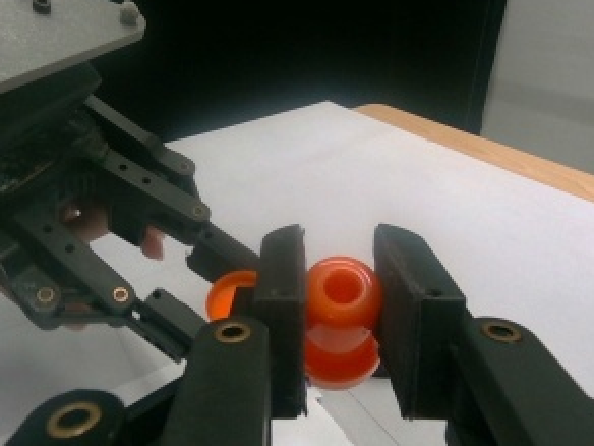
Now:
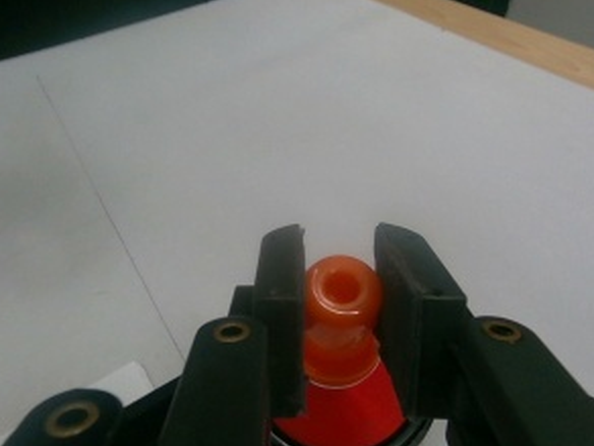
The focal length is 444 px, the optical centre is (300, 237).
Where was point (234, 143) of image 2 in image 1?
[293, 209]
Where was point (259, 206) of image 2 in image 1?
[316, 245]
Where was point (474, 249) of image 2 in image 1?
[457, 267]
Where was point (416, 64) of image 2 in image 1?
[411, 162]
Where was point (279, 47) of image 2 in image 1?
[314, 150]
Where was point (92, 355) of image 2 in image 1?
hidden
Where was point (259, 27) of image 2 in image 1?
[298, 137]
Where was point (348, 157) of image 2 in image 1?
[372, 218]
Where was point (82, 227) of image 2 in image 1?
hidden
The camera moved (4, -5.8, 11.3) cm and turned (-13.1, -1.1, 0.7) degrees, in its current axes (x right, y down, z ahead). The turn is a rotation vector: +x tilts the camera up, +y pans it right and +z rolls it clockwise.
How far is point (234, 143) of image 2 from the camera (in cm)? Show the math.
Same point in image 1: (293, 209)
Lens distortion: small
Corrected for the turn = (293, 209) rotated by (13.1, 1.1, -0.7) degrees = (300, 104)
Shift in x = 300 − 234 = 66 px
Pixels from centre = 300 − 300 = 0 px
Depth = (focal length × move right − pixels from centre × move ahead) ÷ shift = (444 × 4 − 0 × 11.3) ÷ 66 = (1776 − 0) ÷ 66 = 1776 ÷ 66 = 26.9 cm
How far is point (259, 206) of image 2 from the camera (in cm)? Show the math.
Same point in image 1: (316, 245)
Lens distortion: small
Corrected for the turn = (316, 245) rotated by (13.1, 1.1, -0.7) degrees = (325, 142)
Shift in x = 325 − 259 = 66 px
Pixels from centre = 325 − 300 = 25 px
Depth = (focal length × move right − pixels from centre × move ahead) ÷ shift = (444 × 4 − 25 × 11.3) ÷ 66 = (1776 − 282.5) ÷ 66 = 1493.5 ÷ 66 = 22.6 cm
